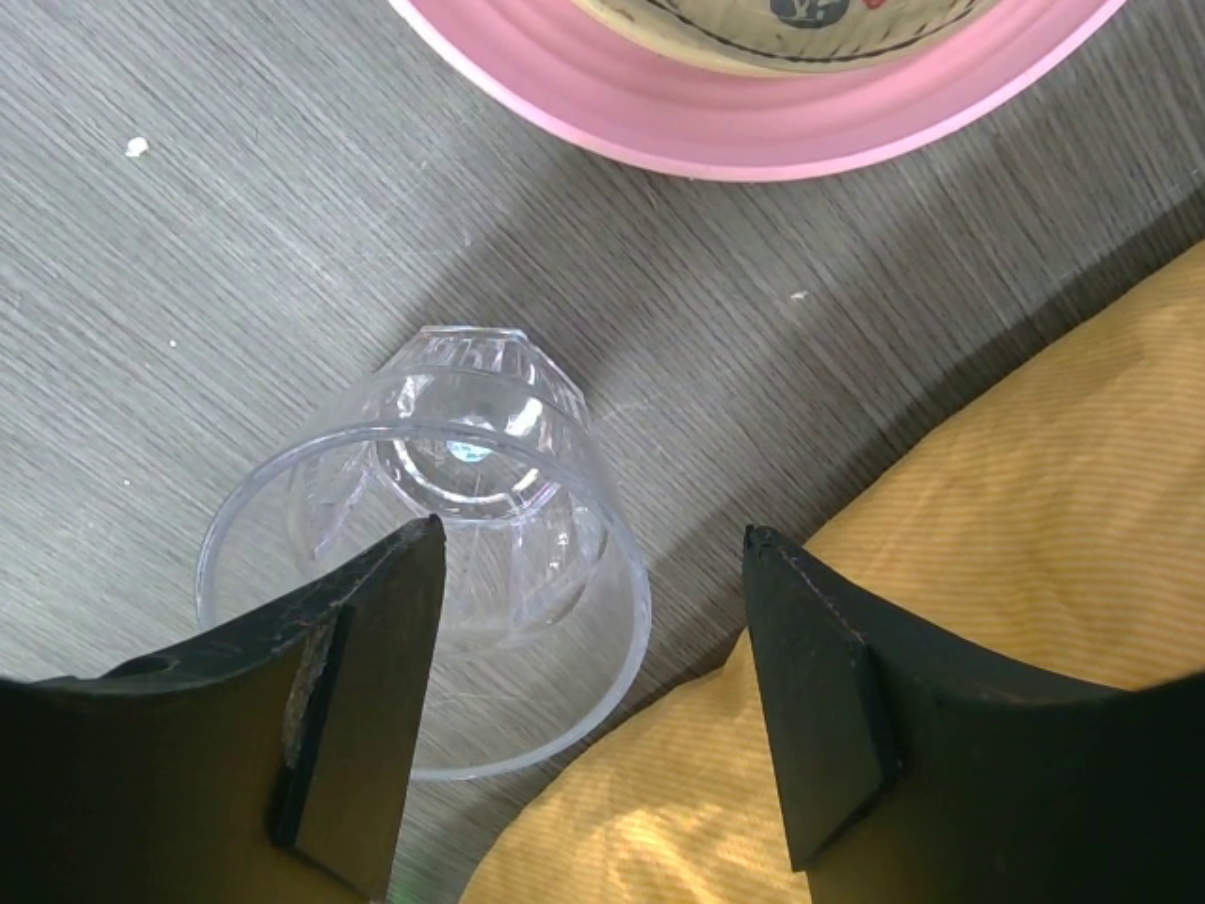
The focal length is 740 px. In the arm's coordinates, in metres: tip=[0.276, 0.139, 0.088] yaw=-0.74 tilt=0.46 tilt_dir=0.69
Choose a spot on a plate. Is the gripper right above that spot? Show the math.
Plate: pixel (754, 112)
Spot straight below the gripper: (579, 420)
Gap right in the picture ≈ 0.039 m
Gap up in the picture ≈ 0.080 m
Picture right, in the arm's axes = (cos(yaw), sin(yaw)) = (cos(-0.74), sin(-0.74)) = (0.738, -0.674)
Picture up, in the arm's axes = (-sin(yaw), cos(yaw)) = (0.674, 0.738)
Move = gap right * picture right + gap up * picture up = 0.039 * (0.738, -0.674) + 0.080 * (0.674, 0.738) = (0.083, 0.033) m
Goal = tip + move = (0.276, 0.139) + (0.083, 0.033) = (0.359, 0.172) m
Distance to move = sqrt(0.083^2 + 0.033^2) = 0.089 m
Lined up (within 0.02 m)? 0.089 >= 0.02, so no
